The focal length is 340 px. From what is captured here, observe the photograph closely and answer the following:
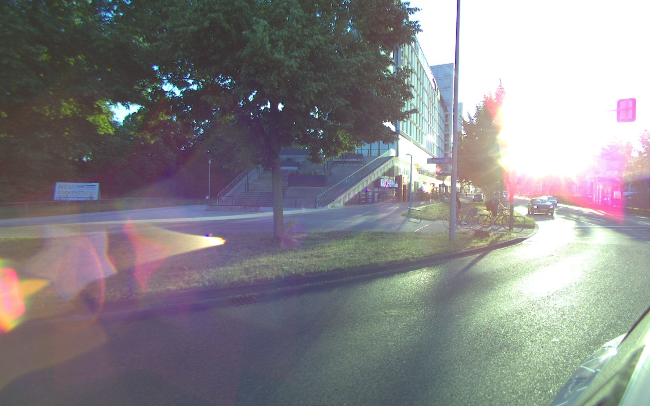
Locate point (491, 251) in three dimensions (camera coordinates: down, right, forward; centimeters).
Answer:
(145, 490, 967)

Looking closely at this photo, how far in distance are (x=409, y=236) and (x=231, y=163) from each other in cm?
692

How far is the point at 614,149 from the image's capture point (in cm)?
3488

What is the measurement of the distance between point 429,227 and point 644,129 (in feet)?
82.5

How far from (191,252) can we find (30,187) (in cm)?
2894

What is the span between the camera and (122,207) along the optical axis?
25576mm

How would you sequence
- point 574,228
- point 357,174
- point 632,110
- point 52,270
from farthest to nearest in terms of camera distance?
point 357,174, point 574,228, point 632,110, point 52,270

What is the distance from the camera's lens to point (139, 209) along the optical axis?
24708 millimetres

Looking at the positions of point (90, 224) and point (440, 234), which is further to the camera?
point (90, 224)

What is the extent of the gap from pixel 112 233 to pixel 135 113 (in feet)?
13.8

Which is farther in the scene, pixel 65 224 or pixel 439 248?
pixel 65 224

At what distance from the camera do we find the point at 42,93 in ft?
21.1

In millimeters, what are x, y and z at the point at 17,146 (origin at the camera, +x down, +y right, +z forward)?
(-1009, -6060, 6727)

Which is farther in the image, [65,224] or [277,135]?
[65,224]

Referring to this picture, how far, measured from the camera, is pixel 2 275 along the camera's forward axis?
6104 mm

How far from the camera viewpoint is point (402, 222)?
58.4 ft

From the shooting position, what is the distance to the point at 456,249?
9.26m

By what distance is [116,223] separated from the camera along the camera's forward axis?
14967 mm

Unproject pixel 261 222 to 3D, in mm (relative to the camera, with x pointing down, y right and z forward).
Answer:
(1108, -2931, 16700)

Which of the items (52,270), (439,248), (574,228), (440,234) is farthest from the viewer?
(574,228)

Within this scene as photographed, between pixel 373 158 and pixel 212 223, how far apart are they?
32483 millimetres

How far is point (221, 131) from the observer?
10.9 m

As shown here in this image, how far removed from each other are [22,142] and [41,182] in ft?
97.3
